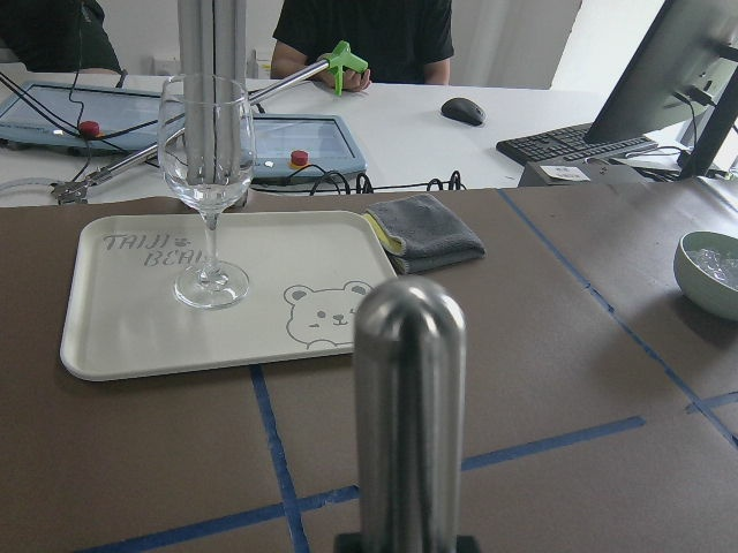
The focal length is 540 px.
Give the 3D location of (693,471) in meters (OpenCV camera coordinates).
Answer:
(0.268, 0.159, 0.442)

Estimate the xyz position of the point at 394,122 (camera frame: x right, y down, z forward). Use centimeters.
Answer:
(5.6, -34.7, 118.3)

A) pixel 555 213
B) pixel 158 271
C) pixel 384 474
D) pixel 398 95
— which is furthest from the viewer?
pixel 398 95

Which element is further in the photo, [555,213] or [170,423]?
[555,213]

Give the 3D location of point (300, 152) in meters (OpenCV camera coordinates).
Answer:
(-0.116, -0.214, 0.902)

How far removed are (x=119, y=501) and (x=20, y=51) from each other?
128.9cm

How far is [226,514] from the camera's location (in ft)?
1.167

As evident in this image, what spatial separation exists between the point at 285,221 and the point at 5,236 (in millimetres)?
282

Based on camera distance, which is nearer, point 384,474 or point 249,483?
point 384,474

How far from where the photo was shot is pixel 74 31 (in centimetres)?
124.6

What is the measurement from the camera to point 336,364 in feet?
1.549

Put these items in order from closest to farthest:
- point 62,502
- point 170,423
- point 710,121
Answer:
point 62,502, point 170,423, point 710,121

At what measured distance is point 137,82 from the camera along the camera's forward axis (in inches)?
44.13

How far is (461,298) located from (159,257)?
0.315 metres

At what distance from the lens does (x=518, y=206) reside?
0.755m

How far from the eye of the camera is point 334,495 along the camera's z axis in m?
0.378

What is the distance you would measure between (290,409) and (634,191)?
692mm

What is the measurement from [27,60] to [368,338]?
148.9 centimetres

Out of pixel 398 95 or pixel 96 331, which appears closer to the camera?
pixel 96 331

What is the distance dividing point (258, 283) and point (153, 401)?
0.531ft

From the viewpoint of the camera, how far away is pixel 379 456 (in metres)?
0.108

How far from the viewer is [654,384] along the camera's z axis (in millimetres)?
516

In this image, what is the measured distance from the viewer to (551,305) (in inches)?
23.13
